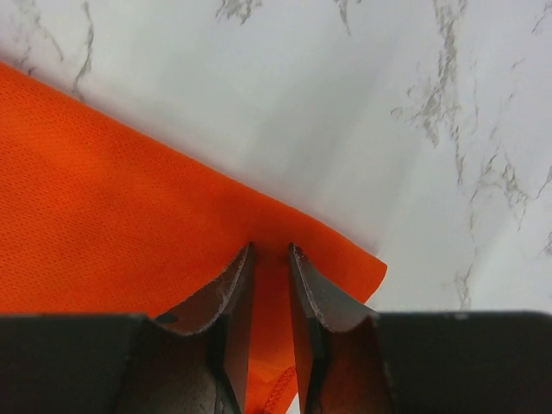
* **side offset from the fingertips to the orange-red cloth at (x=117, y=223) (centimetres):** 6 left
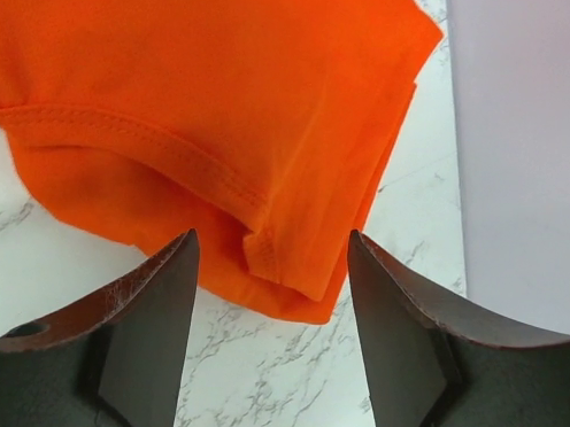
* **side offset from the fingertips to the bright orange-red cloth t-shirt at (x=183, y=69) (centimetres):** 3 left
